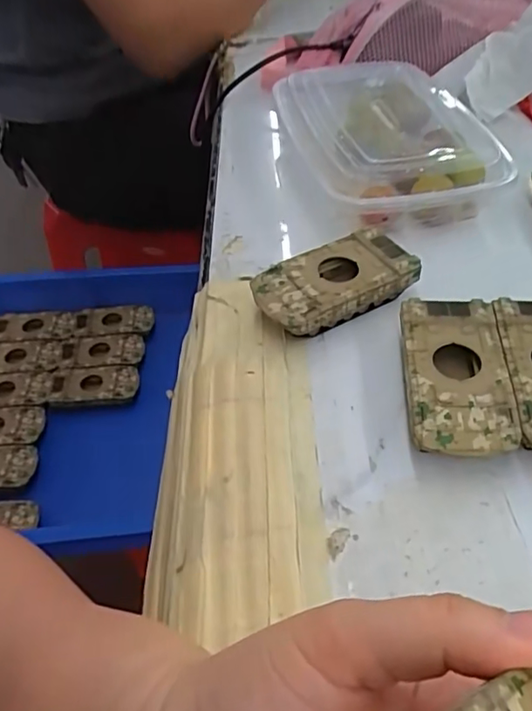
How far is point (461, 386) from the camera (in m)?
0.277
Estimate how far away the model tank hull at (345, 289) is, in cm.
33.9
